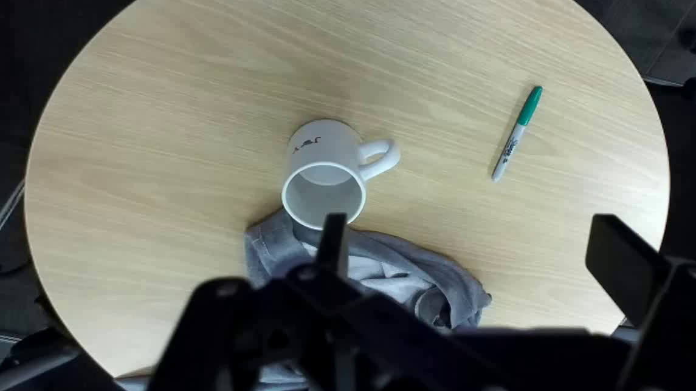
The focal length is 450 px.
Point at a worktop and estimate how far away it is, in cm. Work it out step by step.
Position in the image: (173, 112)
Opposite edges: (26, 179), (659, 123)
Apparent size = sqrt((659 - 26)**2 + (179 - 123)**2) = 635 px
Physical size ~ 81.2 cm
Depth = focal length * physical size / apparent size = 450 * 81.2 / 635 = 57.5 cm
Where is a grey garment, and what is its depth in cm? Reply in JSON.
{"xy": [410, 271], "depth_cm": 62.6}
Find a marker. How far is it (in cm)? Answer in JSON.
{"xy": [516, 133], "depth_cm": 56.0}
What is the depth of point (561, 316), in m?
0.749
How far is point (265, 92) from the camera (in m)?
0.522
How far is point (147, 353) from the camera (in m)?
0.740
